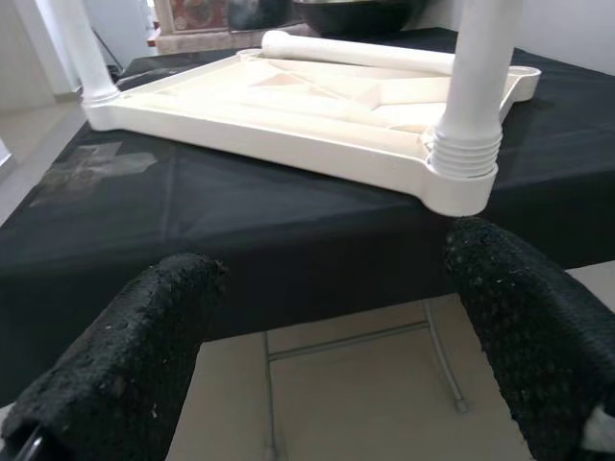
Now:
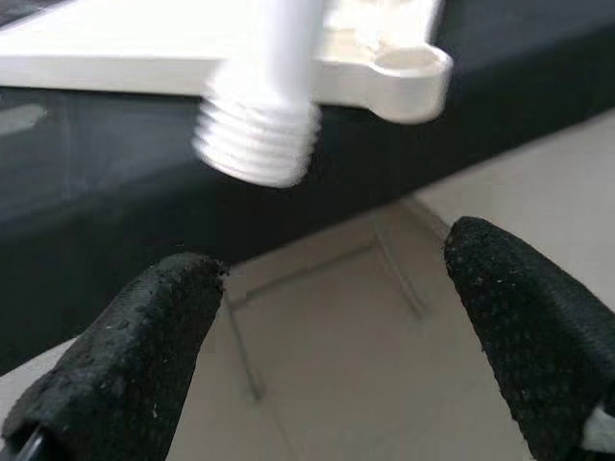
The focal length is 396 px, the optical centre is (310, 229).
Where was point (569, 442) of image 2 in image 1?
on the gripper
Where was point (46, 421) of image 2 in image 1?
on the gripper
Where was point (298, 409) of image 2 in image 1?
out of view
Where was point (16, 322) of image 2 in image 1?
hidden
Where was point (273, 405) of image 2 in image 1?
out of view
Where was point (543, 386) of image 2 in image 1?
on the gripper
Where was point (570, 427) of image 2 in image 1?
on the gripper
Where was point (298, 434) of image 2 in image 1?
out of view
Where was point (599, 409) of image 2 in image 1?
on the gripper
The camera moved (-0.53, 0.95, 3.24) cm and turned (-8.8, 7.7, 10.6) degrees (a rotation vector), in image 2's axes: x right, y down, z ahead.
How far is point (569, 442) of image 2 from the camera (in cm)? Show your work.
Match in image 1: it moves with the camera, so can't triangulate
Estimated depth ≈ 6.1 cm
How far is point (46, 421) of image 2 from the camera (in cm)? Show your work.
Match in image 1: it moves with the camera, so can't triangulate
Estimated depth ≈ 5.2 cm
